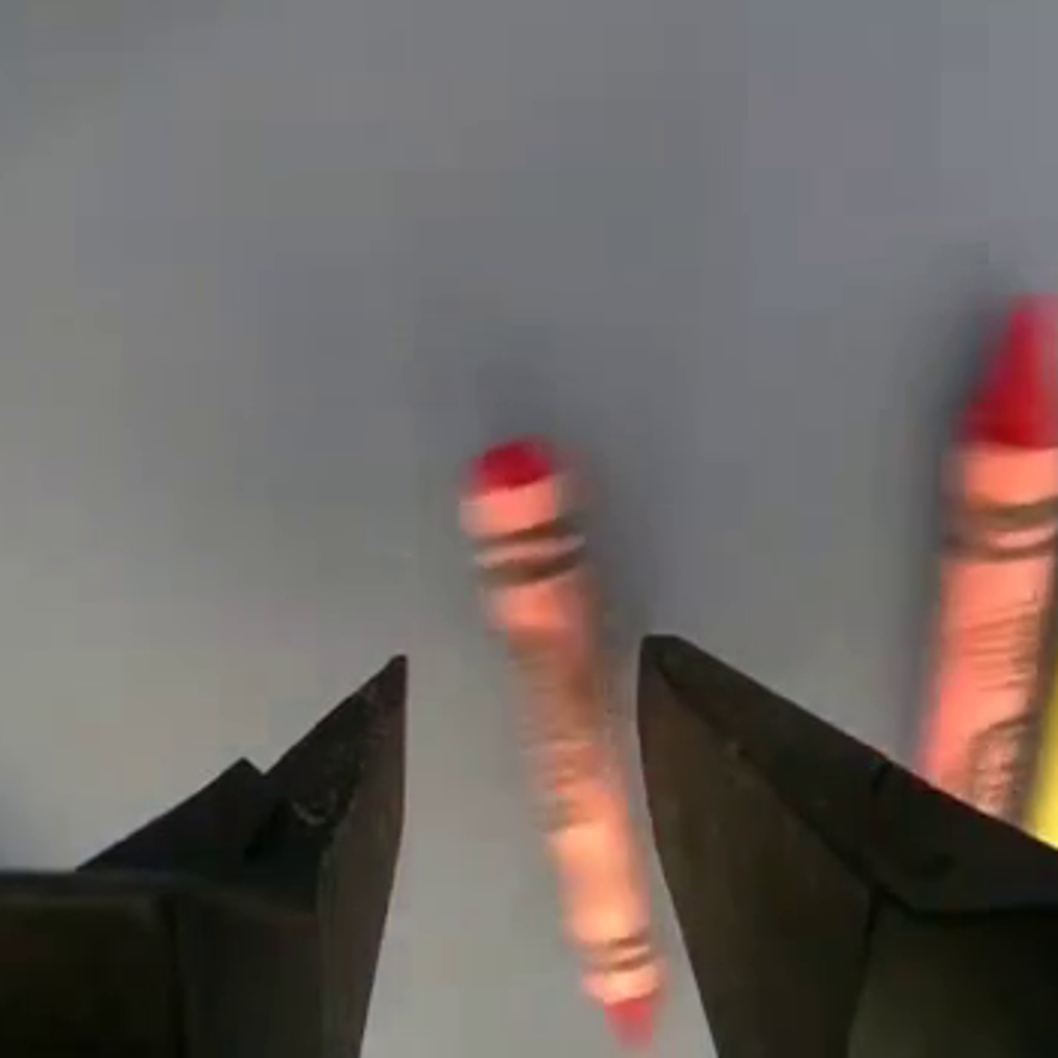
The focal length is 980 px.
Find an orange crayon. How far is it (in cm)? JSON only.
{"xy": [1017, 455], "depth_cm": 9.1}
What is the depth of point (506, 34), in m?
0.09
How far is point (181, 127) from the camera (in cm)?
9.5
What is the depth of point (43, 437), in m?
0.11
